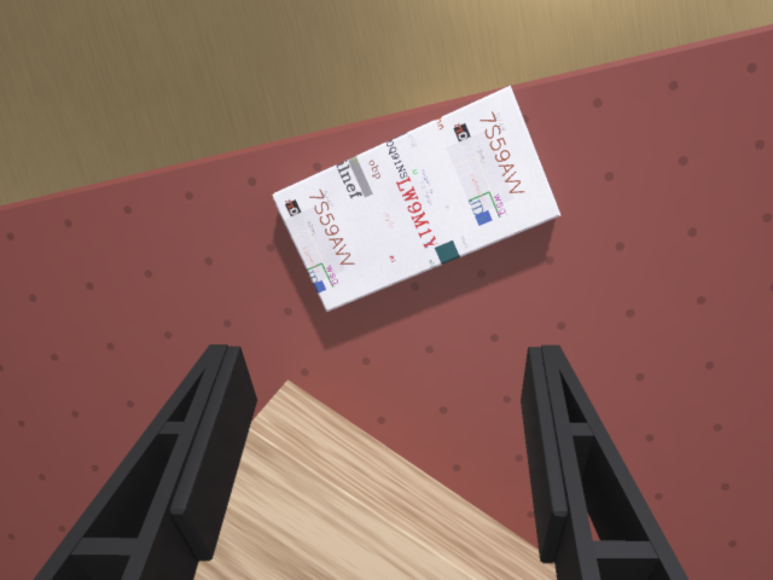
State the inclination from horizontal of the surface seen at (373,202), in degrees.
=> about 0 deg
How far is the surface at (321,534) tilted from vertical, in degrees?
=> about 90 deg
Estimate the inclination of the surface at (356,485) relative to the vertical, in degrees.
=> about 0 deg
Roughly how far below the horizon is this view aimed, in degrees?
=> about 74 deg
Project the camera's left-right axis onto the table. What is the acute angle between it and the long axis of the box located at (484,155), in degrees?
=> about 24 deg
